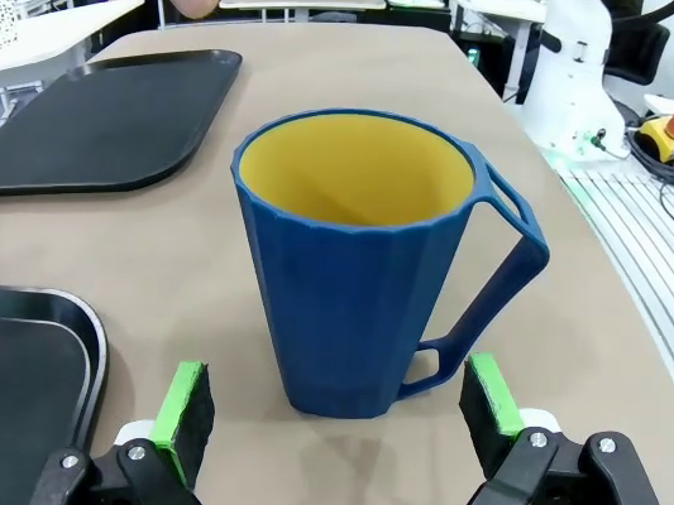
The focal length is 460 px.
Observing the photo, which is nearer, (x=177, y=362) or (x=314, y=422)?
(x=314, y=422)

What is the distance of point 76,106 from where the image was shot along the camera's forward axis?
0.459 metres

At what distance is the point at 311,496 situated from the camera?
0.560 feet

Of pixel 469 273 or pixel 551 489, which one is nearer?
pixel 551 489

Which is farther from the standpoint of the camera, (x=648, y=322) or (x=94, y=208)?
(x=648, y=322)

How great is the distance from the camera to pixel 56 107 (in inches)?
18.07

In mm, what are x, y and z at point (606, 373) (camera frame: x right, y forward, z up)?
(148, 216, -67)

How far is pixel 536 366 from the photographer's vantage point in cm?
22.2

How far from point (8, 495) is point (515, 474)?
0.207 metres

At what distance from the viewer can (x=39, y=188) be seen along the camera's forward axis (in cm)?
32.4

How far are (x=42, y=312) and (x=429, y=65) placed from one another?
54.9cm

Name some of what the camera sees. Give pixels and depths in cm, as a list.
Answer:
- mug (369, 258): 11.9 cm

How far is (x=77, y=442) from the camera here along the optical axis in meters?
0.161

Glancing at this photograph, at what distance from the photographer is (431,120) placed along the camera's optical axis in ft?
1.446

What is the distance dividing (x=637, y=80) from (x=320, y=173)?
8.718 ft

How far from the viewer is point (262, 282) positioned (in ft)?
0.491

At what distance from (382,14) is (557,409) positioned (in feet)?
5.600

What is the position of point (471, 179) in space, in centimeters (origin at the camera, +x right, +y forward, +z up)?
(4.2, 13.9, 2.3)
